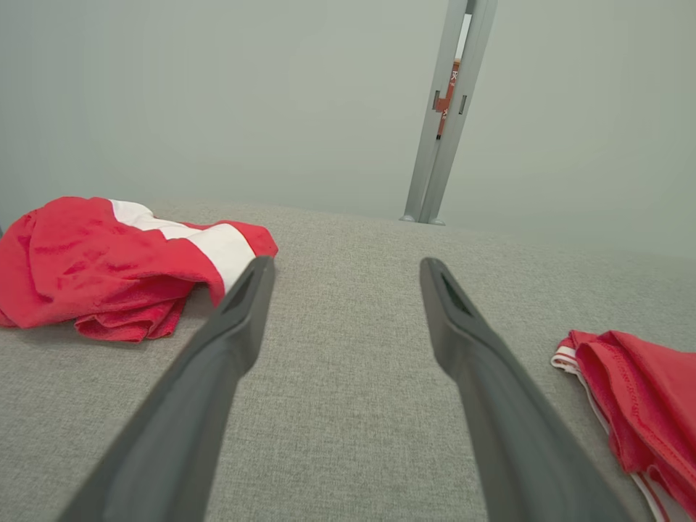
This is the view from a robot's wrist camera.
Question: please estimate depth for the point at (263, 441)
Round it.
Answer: That's 0.20 m.

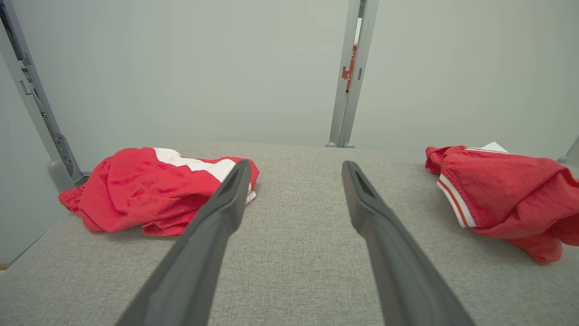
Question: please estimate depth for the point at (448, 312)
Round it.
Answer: That's 0.05 m.

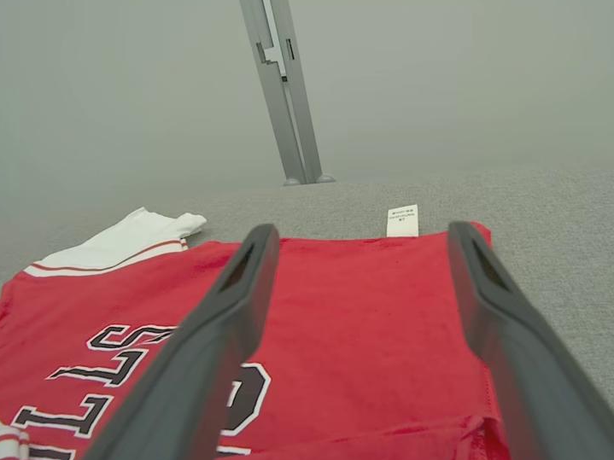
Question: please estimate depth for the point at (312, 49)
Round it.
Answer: That's 0.72 m.

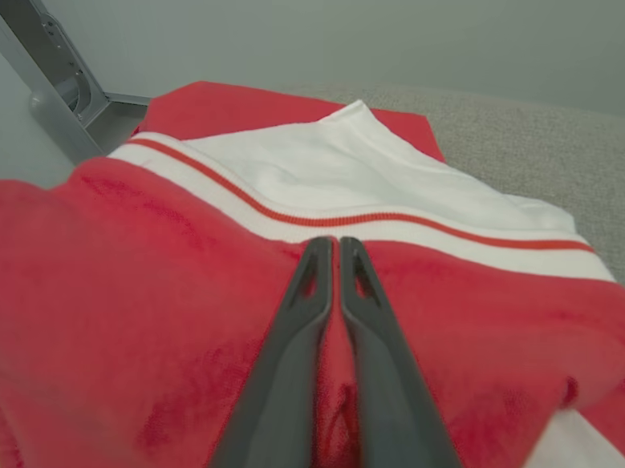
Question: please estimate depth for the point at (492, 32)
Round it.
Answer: That's 0.47 m.

